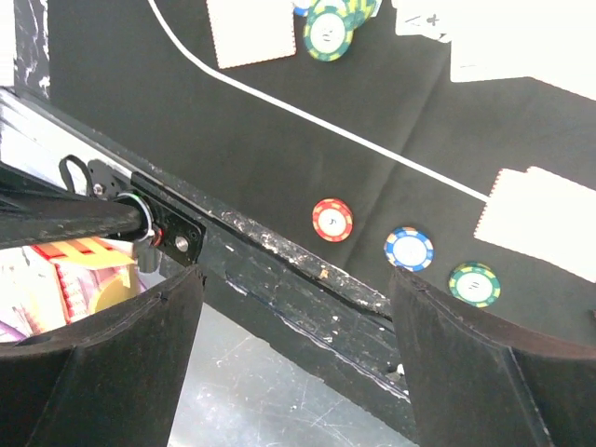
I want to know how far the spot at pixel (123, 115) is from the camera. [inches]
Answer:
17.4
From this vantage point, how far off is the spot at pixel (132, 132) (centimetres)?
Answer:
44.6
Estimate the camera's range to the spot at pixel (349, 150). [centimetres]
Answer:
33.5
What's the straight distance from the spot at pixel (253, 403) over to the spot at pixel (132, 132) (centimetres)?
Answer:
40.7
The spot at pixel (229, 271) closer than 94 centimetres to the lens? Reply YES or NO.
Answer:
YES
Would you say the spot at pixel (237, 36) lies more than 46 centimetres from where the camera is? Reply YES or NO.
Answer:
NO
